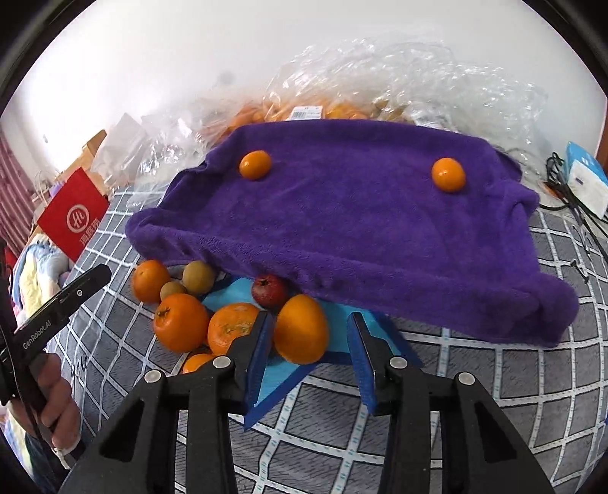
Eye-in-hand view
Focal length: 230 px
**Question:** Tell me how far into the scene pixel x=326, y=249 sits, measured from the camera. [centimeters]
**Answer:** about 17.3 cm

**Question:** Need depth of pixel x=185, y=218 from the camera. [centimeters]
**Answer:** about 21.2 cm

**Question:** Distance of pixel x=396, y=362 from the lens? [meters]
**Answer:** about 0.074 m

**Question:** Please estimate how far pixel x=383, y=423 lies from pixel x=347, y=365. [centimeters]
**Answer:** about 4.2 cm

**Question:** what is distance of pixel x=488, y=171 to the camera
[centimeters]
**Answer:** about 17.4 cm

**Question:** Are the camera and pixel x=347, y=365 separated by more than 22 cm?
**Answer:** no

